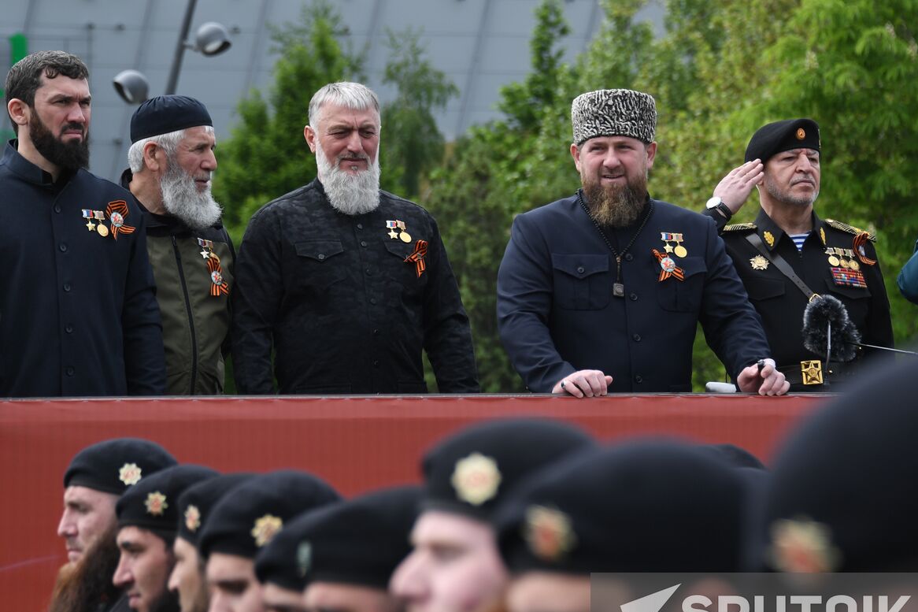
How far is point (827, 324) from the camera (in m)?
13.805
